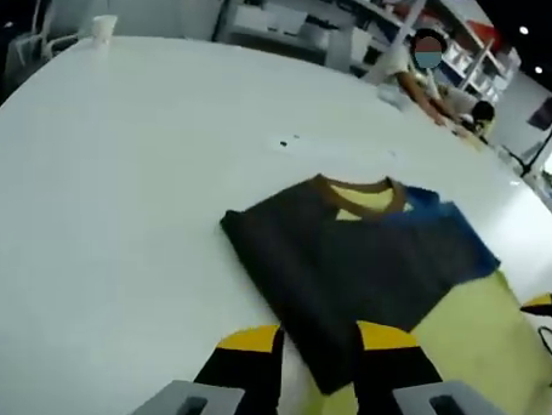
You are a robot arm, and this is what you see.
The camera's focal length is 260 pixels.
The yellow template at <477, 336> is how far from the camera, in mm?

183

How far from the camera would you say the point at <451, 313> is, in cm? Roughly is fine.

20

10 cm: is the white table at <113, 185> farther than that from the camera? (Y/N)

Y.

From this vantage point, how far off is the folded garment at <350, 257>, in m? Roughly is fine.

0.22

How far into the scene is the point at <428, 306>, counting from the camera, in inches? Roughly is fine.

8

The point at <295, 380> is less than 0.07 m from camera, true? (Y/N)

N.

